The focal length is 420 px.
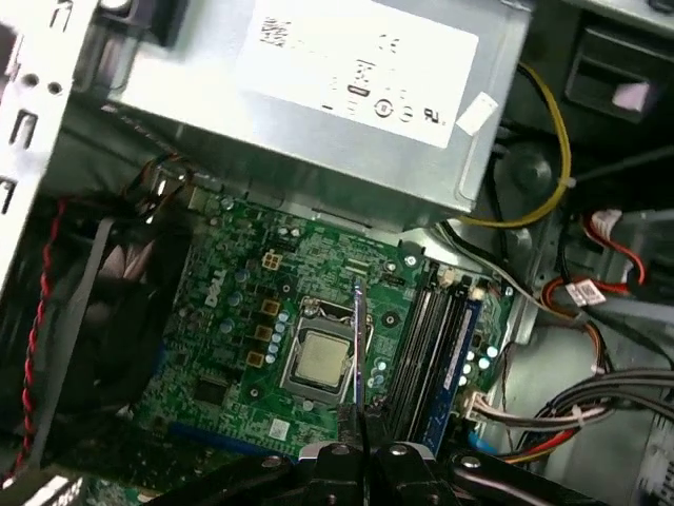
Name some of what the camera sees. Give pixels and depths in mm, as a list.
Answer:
- processor socket [318,362]: 283 mm
- grey power-supply box [317,95]: 146 mm

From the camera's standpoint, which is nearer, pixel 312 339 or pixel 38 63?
pixel 38 63

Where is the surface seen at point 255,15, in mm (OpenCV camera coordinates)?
(-28, -85, 145)

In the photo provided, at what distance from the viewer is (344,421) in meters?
0.147

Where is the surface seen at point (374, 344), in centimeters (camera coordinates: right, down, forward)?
(2.7, 5.9, 29.0)

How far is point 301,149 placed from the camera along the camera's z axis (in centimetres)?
14.6

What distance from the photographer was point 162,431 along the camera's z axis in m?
0.273

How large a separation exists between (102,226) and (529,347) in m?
0.292

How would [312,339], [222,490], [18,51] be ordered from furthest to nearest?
1. [312,339]
2. [18,51]
3. [222,490]

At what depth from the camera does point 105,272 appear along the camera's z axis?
0.161 m

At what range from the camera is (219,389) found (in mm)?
284

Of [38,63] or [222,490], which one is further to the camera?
[38,63]

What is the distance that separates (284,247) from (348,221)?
4.8 cm

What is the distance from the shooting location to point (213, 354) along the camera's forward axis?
0.286 meters

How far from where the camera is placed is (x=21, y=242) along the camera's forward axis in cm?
13.4

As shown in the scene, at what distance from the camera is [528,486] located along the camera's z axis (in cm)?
9.9

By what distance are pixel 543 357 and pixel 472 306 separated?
3.51 inches

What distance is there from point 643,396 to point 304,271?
0.690 ft
